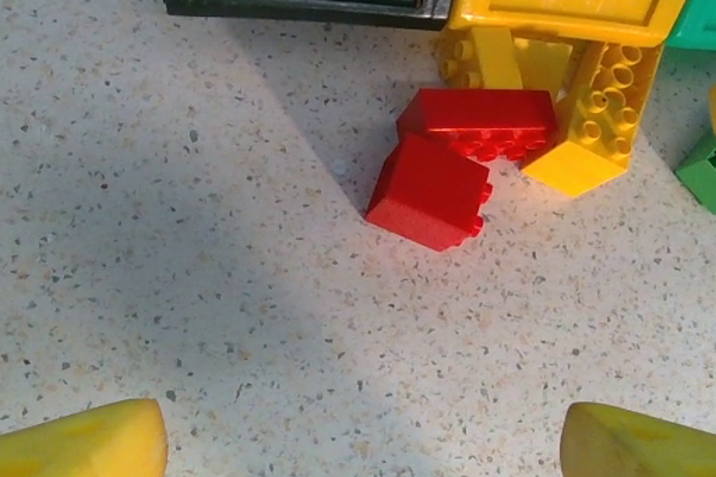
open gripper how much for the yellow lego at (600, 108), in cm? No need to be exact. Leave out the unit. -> 3
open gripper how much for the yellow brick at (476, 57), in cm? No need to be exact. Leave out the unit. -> 3
